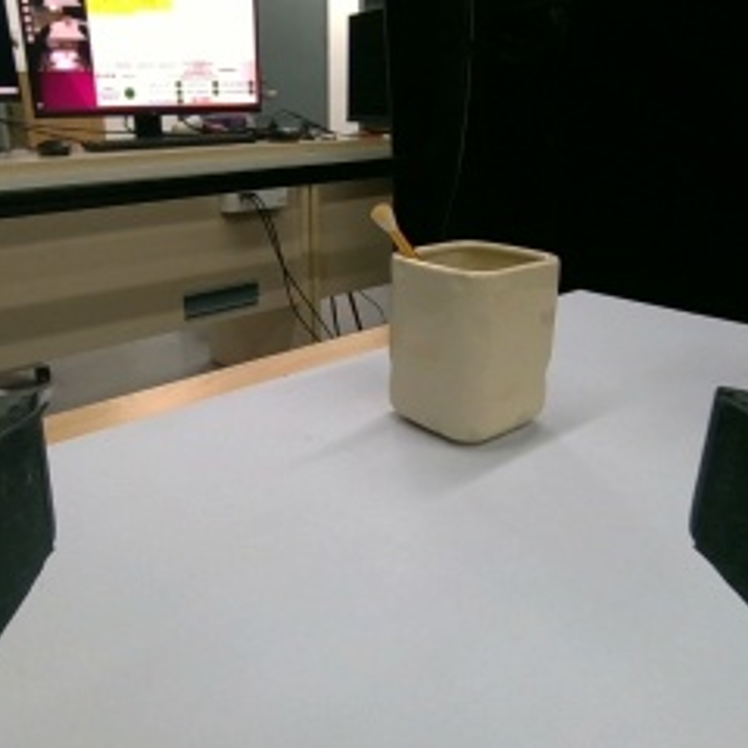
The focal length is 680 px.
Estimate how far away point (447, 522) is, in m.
0.336
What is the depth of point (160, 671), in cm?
25.2
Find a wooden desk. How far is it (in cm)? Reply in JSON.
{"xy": [23, 297], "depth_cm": 139.0}
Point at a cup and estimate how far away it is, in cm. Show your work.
Location: (475, 341)
Endpoints: (390, 334), (548, 348)
Apparent size = √((548 − 390)² + (348 − 334)²) = 159 px
Actual size ≈ 9.5 cm
Depth = focal length × actual size / apparent size = 680 × 9.5 / 159 = 40.6 cm
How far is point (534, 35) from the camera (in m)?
1.187
